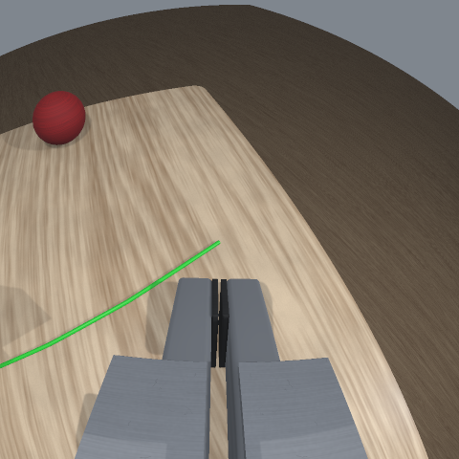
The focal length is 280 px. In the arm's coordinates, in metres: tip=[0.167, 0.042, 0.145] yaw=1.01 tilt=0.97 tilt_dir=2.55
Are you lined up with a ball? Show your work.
Ball: at (58, 118)
Spot straight below the gripper: (206, 350)
Error right in the image ≈ -0.169 m
Error up in the image ≈ 0.208 m
Image right, in the arm's axes = (cos(yaw), sin(yaw)) = (cos(1.01), sin(1.01)) = (0.532, 0.847)
Image up, in the arm's axes = (-sin(yaw), cos(yaw)) = (-0.847, 0.532)
Move = error right × image right + error up × image up = -0.169 × (0.532, 0.847) + 0.208 × (-0.847, 0.532) = (-0.266, -0.032) m
Target = tip + move = (0.167, 0.042) + (-0.266, -0.032) = (-0.099, 0.010) m
Length of the move = √((-0.266)² + (-0.032)²) = 0.268 m
Lined up (within 0.02 m)? 0.268 ≥ 0.02, so no
